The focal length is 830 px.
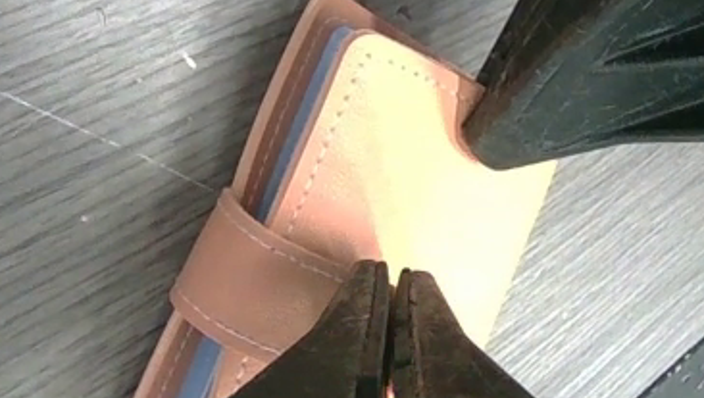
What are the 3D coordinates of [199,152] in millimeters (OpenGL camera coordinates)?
(-28, 9, -156)

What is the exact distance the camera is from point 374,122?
0.15 m

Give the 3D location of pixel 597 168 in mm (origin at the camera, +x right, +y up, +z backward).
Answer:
(69, 9, -231)

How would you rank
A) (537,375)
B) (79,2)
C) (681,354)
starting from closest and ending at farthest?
1. (79,2)
2. (537,375)
3. (681,354)

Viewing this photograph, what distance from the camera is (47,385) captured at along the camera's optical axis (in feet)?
0.50

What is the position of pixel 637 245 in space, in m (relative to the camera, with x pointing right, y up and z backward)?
(0.090, -0.014, -0.255)

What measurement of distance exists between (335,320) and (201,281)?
0.132 ft

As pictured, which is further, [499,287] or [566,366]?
[566,366]

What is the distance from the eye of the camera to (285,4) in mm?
157

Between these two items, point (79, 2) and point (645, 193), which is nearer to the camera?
point (79, 2)

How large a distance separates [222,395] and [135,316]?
0.079ft

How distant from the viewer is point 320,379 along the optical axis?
0.297ft

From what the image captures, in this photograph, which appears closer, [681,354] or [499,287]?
[499,287]

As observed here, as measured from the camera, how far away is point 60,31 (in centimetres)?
13.5

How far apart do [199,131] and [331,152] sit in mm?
27

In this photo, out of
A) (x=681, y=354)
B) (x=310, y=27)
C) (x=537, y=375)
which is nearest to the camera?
(x=310, y=27)

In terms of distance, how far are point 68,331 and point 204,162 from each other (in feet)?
0.13

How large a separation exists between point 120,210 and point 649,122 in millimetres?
97

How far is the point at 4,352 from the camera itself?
0.479 ft

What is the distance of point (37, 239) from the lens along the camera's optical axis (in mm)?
143

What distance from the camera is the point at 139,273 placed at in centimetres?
15.6

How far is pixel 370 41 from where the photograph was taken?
0.462ft

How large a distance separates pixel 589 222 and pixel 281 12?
0.12 meters
